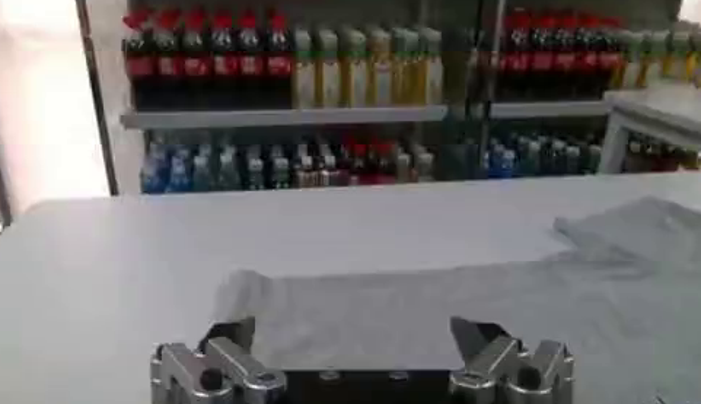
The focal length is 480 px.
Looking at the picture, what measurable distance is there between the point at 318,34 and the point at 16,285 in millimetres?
1081

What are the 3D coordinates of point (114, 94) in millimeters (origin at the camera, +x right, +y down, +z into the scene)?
(-591, -269, 1172)

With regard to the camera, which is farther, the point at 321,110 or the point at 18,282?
the point at 321,110

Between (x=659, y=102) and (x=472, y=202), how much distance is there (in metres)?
0.87

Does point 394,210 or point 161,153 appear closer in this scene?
point 394,210

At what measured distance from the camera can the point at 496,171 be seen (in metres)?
1.48

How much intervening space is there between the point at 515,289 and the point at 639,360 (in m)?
0.10

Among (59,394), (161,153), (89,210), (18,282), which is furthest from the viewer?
(161,153)

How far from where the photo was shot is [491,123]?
163.4 cm

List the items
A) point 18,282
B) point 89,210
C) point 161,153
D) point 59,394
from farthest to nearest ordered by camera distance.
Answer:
point 161,153 > point 89,210 > point 18,282 > point 59,394

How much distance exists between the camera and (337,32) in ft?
4.43

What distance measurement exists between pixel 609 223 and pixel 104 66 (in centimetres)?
111.6

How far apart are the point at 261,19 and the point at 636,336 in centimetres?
113.6

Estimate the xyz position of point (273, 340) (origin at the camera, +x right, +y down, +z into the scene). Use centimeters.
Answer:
(-5.6, 10.0, 34.4)

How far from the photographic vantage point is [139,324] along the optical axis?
354 mm

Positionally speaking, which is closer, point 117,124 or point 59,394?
point 59,394

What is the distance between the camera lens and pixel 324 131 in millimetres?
1556

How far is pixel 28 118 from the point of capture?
1.75 meters

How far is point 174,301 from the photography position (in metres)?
0.38

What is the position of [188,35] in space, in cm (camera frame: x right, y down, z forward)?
(-41.2, -42.1, 120.4)

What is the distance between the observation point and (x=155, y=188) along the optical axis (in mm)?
1303

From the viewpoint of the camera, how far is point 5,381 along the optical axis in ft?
0.97

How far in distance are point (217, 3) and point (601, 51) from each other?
1151mm
